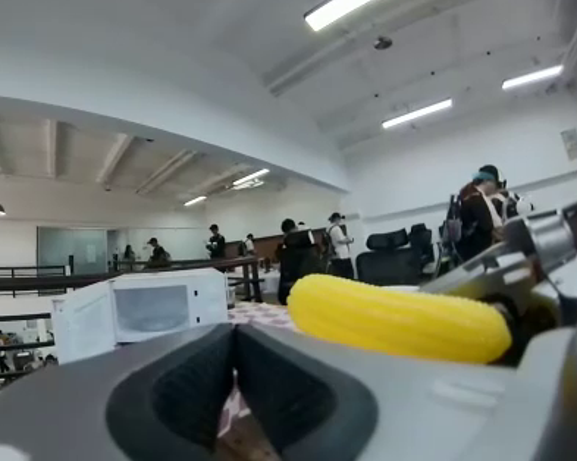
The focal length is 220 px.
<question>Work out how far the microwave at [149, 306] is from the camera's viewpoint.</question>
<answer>Its depth is about 27.6 in.</answer>
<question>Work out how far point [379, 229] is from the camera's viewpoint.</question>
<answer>Its depth is about 210.9 in.</answer>
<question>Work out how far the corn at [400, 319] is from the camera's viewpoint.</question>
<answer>Its depth is about 5.4 in.</answer>
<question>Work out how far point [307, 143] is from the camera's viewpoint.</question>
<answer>Its depth is about 148.6 in.</answer>
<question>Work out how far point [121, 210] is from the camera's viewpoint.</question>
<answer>Its depth is about 189.7 in.</answer>
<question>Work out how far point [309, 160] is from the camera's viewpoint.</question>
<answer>Its depth is about 145.7 in.</answer>
